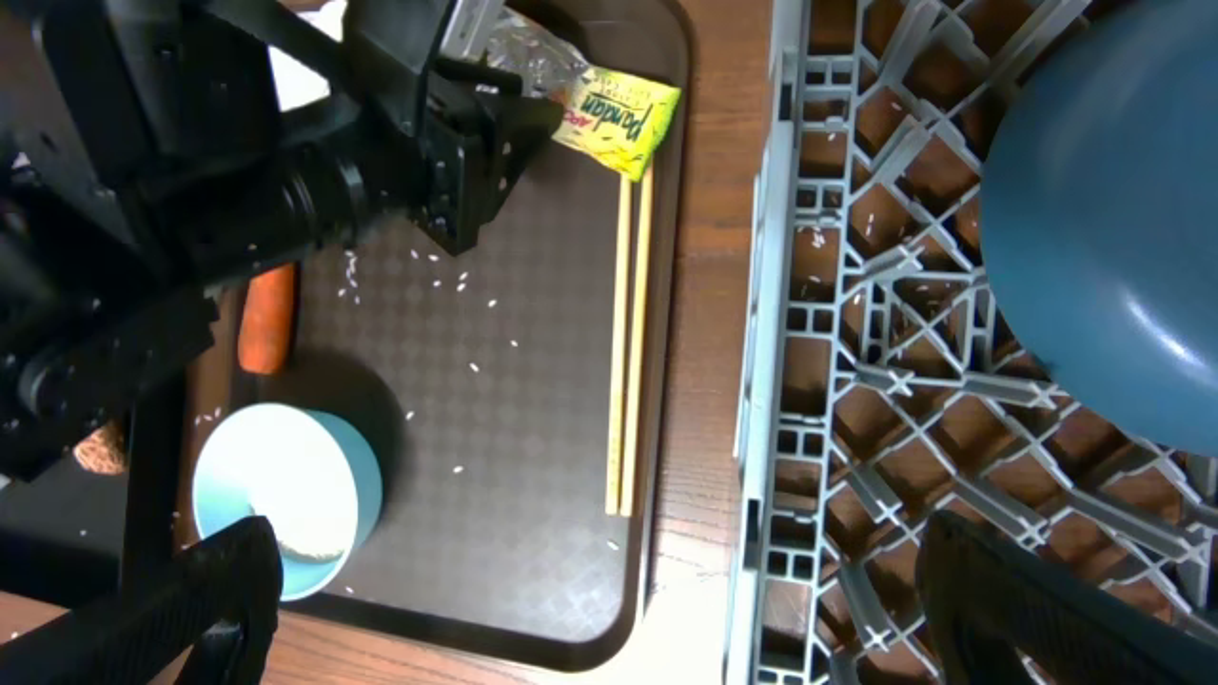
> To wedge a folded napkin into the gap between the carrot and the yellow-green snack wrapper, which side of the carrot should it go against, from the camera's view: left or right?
right
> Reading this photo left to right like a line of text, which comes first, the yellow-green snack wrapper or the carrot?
the carrot
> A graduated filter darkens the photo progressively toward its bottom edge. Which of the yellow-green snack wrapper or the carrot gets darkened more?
the carrot
